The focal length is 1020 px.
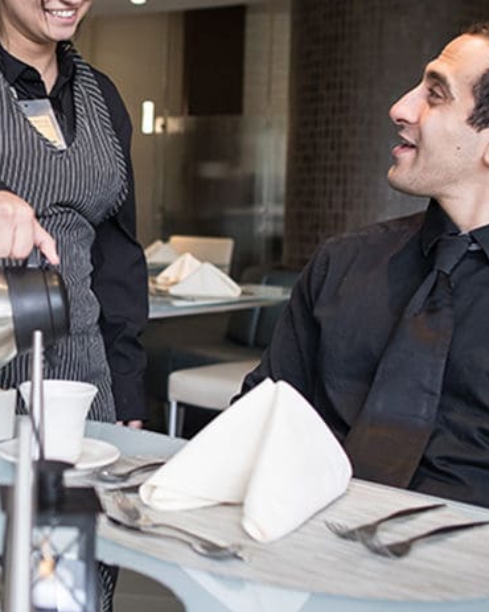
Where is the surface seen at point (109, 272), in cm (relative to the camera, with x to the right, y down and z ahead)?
(-23, -6, 173)

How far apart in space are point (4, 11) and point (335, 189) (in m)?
5.45

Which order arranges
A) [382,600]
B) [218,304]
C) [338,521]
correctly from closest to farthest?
[382,600], [338,521], [218,304]

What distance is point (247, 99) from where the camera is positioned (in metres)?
10.7

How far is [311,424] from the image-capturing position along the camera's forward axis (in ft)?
3.41

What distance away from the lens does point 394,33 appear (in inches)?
262

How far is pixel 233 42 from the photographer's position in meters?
10.7

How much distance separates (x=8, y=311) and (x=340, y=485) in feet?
1.30

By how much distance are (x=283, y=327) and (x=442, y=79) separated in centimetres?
47

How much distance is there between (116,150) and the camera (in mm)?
1680

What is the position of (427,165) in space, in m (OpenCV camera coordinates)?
(0.28, -0.22, 1.59)

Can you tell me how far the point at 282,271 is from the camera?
489 centimetres

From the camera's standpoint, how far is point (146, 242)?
448 inches

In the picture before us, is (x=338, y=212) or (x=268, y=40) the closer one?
(x=338, y=212)

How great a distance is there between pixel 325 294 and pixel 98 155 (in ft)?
1.39

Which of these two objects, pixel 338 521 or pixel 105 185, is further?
pixel 105 185

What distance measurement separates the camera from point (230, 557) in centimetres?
87

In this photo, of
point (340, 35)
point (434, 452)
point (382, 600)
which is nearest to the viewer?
point (382, 600)

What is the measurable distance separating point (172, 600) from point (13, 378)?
817mm

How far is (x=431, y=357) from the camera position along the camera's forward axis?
1.43m

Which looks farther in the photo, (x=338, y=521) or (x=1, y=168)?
(x=1, y=168)

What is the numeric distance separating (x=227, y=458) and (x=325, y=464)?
98mm

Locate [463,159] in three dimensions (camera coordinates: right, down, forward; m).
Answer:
(0.34, -0.23, 1.57)
